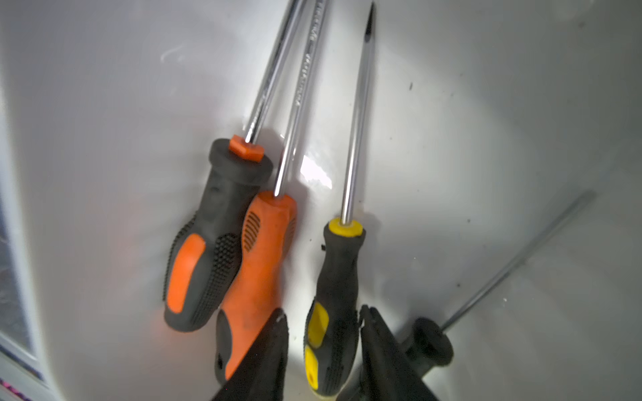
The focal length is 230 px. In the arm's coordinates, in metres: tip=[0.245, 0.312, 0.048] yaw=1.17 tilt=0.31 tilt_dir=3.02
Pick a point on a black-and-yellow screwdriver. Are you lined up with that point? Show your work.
Black-and-yellow screwdriver: at (337, 278)
Where the gripper would land: (324, 310)
Error right in the picture ~ 0.005 m
Error up in the picture ~ 0.015 m
Picture right, in the arm's axes = (cos(yaw), sin(yaw)) = (cos(1.17), sin(1.17)) = (0.390, 0.921)
Picture up, in the arm's axes = (-sin(yaw), cos(yaw)) = (-0.921, 0.390)
Move = error right * picture right + error up * picture up = 0.005 * (0.390, 0.921) + 0.015 * (-0.921, 0.390) = (-0.012, 0.010) m
New position = tip + move = (0.245, 0.312) + (-0.012, 0.010) = (0.233, 0.322) m
Length of the move = sqrt((-0.012)**2 + 0.010**2) = 0.016 m
Lined up (within 0.02 m)? 0.016 < 0.02, so yes
